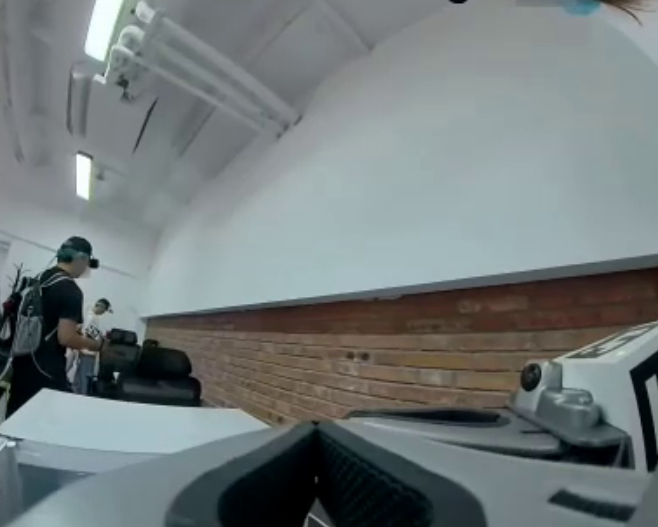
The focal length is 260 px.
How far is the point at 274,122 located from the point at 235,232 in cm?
93.4

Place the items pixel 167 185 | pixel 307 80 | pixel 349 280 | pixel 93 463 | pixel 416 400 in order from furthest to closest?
pixel 167 185, pixel 307 80, pixel 349 280, pixel 416 400, pixel 93 463

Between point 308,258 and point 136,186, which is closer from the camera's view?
point 308,258

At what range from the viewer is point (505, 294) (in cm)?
75.9

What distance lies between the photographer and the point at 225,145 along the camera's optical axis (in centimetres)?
262.5

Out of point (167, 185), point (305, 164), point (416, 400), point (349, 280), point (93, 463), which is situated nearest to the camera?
point (93, 463)

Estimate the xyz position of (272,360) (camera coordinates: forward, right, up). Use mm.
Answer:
(1392, -318, -551)

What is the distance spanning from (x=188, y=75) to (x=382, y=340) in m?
2.145

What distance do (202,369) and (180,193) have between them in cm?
268.6

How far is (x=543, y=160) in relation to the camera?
0.675 m

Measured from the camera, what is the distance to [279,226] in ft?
5.127

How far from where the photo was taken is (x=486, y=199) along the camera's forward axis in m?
0.776

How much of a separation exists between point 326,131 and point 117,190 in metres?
3.728

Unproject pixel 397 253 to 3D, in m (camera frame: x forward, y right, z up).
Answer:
(0.942, 0.249, 0.040)

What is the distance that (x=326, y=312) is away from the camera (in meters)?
1.246

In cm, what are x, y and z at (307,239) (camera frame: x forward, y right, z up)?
(132.9, -11.0, 12.6)

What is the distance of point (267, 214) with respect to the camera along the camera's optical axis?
1.718m

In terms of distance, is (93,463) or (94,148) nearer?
(93,463)

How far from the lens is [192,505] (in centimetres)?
4.2

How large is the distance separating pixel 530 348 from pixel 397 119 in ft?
3.633

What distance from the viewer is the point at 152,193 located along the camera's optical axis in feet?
11.360

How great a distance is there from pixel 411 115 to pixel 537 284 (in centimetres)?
89.2
